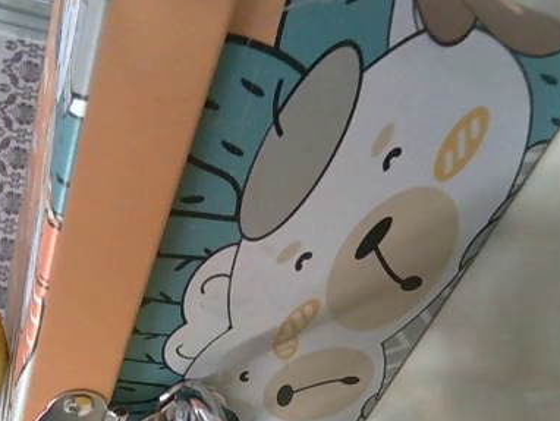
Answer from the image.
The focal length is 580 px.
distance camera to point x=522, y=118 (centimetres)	9
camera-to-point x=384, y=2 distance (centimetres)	8
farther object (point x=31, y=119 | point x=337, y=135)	point x=31, y=119
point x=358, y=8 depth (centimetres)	8
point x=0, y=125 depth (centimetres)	71
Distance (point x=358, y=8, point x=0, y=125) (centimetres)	74
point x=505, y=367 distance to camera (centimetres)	10
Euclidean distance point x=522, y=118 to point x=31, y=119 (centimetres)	74
